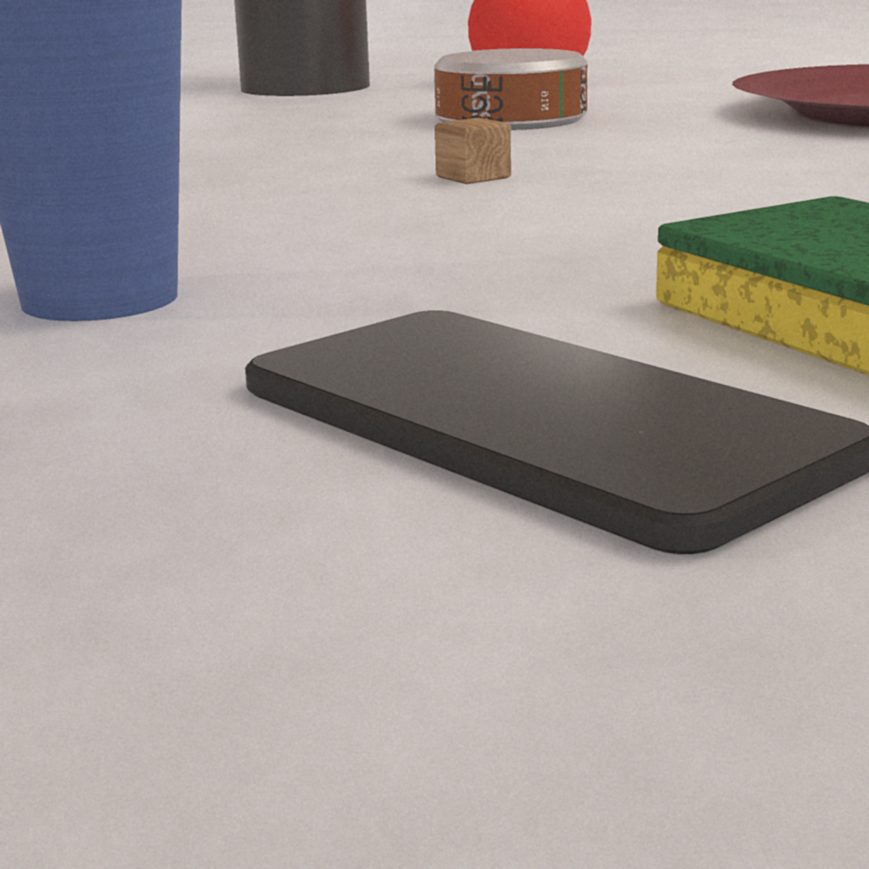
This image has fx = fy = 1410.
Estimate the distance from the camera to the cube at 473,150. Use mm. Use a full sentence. The cube at 473,150 lies at roughly 611 millimetres from the camera.
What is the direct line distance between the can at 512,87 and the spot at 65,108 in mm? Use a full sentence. The estimated distance from the spot at 65,108 to the can at 512,87 is 387 millimetres.
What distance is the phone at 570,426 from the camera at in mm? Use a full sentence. From the viewpoint of this photo, the phone at 570,426 is 307 millimetres away.
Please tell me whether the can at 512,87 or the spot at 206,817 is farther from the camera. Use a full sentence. In this photo, of the can at 512,87 and the spot at 206,817, the more distant one is the can at 512,87.
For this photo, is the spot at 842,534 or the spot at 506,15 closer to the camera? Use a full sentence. Out of the spot at 842,534 and the spot at 506,15, closest to the camera is the spot at 842,534.
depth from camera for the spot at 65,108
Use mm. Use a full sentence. From where the picture was taken, the spot at 65,108 is about 398 millimetres away.
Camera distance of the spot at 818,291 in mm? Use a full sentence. From the look of it, the spot at 818,291 is 368 millimetres from the camera.
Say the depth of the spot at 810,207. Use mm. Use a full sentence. In camera coordinates, the spot at 810,207 has a depth of 436 millimetres.
